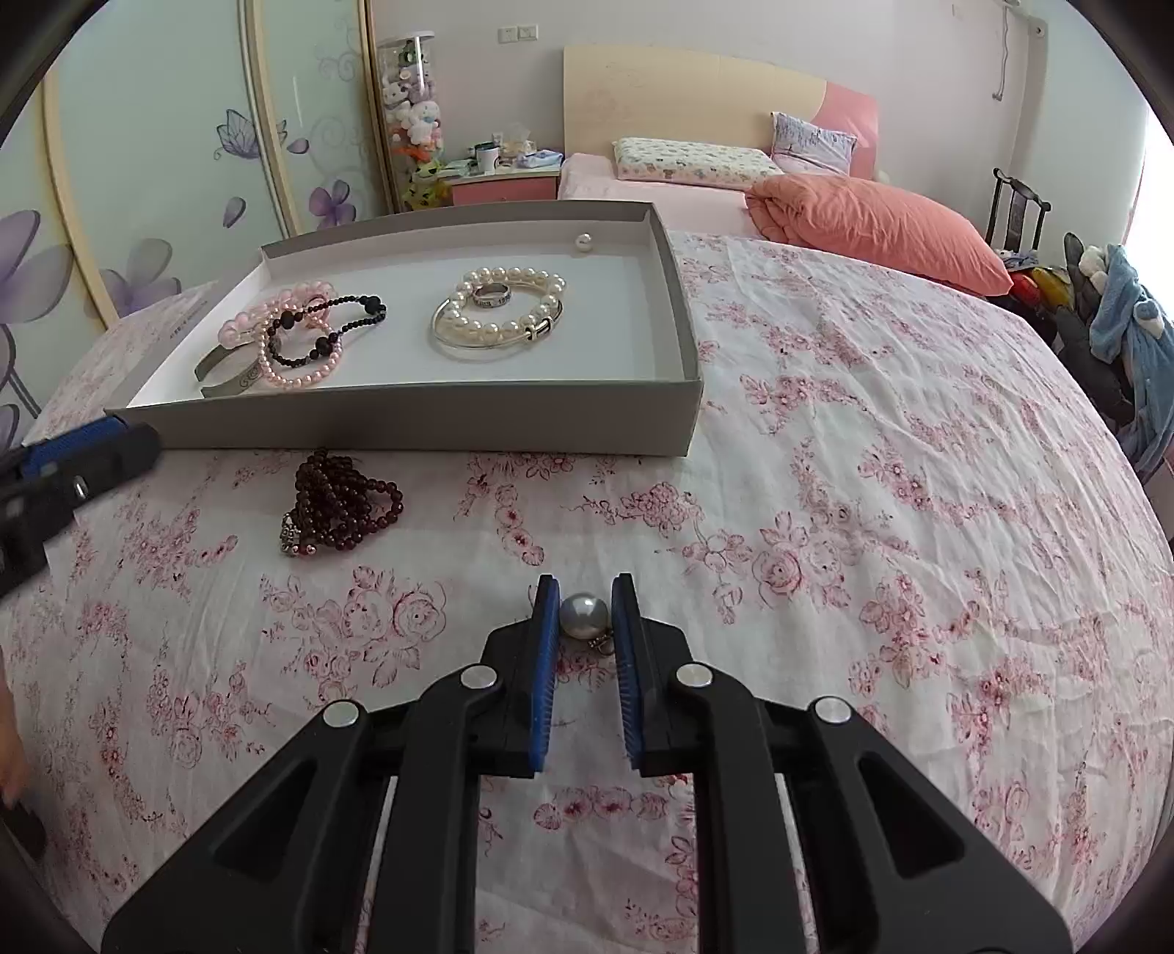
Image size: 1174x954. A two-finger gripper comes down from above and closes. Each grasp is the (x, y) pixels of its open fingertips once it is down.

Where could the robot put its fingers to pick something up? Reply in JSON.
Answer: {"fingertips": [[442, 296], [580, 300]]}

